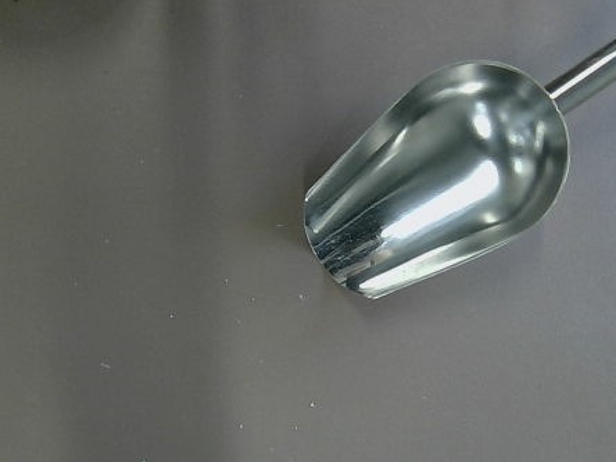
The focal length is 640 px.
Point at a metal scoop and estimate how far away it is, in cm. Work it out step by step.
Location: (444, 183)
Endpoints: (469, 62), (559, 190)
Size in pixels = sqrt((559 - 469)^2 + (190 - 62)^2) = 156 px
Actual size ≈ 8.1 cm
Distance from the camera = focal length * actual size / size in pixels = 640 * 8.1 / 156 = 33.2 cm
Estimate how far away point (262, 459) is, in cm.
37.1
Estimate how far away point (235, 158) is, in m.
0.37
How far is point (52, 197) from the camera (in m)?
0.37
